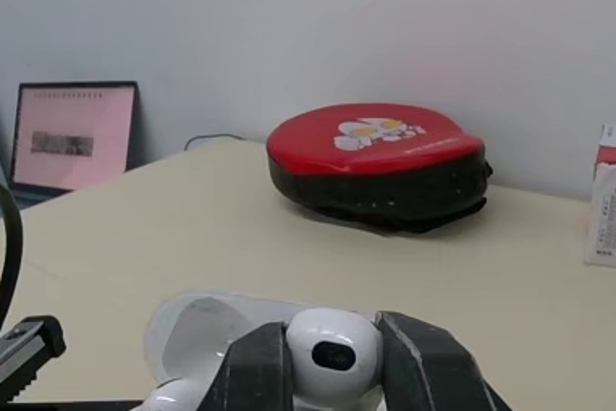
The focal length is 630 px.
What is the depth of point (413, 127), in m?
0.662
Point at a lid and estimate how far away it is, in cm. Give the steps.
Location: (350, 136)
Endpoints: (269, 139), (477, 139)
Size in pixels = 477 - 269 = 208 px
True size ≈ 22.4 cm
Depth = focal length × true size / size in pixels = 630 × 22.4 / 208 = 67.8 cm
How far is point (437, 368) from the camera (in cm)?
7.8
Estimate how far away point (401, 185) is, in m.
0.570
